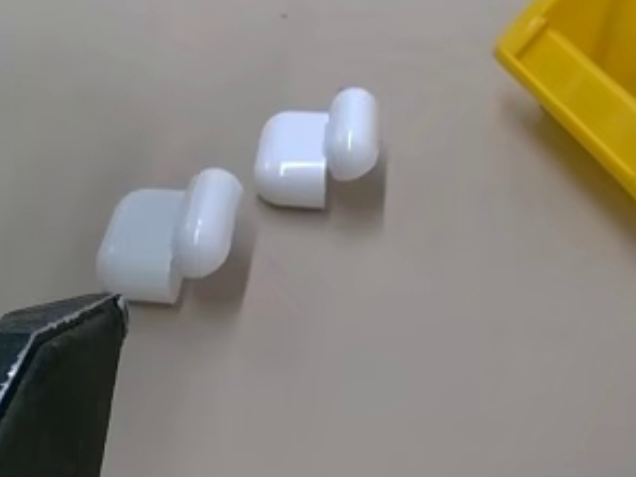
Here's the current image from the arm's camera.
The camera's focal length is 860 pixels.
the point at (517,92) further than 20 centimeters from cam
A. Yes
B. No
A

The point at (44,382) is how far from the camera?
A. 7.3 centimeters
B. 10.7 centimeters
A

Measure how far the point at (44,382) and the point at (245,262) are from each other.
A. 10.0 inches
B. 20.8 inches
A

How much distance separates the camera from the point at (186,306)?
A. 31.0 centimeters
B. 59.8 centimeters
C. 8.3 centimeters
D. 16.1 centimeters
A

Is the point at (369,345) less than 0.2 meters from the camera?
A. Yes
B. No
B

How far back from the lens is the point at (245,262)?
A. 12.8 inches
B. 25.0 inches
A

